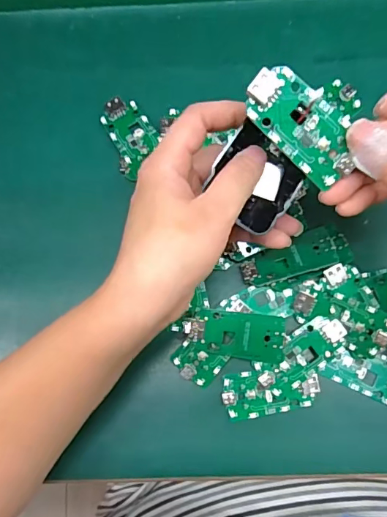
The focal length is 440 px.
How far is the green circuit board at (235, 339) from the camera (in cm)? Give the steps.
Edge pixels: (184, 336), (283, 346)
Physical span ≈ 6.7 cm
Span in pixels = sqrt((283 - 184)^2 + (346 - 336)^2) = 100 px
Depth = focal length * physical span / span in pixels = 440 * 6.7 / 100 = 29.5 cm
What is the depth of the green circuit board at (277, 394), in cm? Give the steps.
Edge pixels: (221, 399), (320, 384)
Physical span ≈ 6.7 cm
Span in pixels = sqrt((320 - 221)^2 + (399 - 384)^2) = 100 px
Depth = focal length * physical span / span in pixels = 440 * 6.7 / 100 = 29.5 cm
